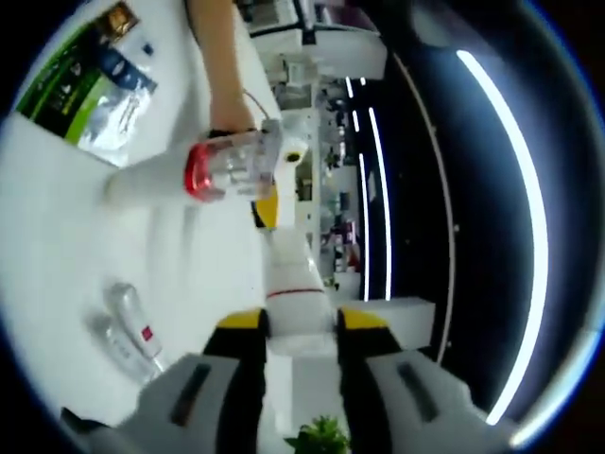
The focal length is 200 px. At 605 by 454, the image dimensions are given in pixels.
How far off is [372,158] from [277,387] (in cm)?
552.8

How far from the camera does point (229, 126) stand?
255mm

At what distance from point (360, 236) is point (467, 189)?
365.3 centimetres

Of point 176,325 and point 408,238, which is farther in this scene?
point 408,238

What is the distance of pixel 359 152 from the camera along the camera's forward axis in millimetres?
5053

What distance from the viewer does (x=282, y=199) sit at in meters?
0.835

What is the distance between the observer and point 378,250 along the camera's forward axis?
16.758ft

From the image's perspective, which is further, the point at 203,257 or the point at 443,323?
the point at 443,323

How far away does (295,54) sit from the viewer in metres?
2.376

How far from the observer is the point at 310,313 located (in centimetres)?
9.7

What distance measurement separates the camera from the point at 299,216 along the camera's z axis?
2401 mm

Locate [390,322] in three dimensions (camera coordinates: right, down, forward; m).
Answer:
(1.275, 1.395, 2.360)

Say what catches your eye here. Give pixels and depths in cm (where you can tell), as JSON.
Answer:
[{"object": "small clear bottle", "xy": [128, 326]}, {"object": "red lid", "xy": [198, 171], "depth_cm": 10.7}]

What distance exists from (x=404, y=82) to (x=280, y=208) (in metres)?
4.270

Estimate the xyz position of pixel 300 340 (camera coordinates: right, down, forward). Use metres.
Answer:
(-0.001, 0.057, 0.085)

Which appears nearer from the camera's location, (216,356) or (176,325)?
(216,356)

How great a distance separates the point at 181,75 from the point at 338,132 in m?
5.479

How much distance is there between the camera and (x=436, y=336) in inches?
88.07
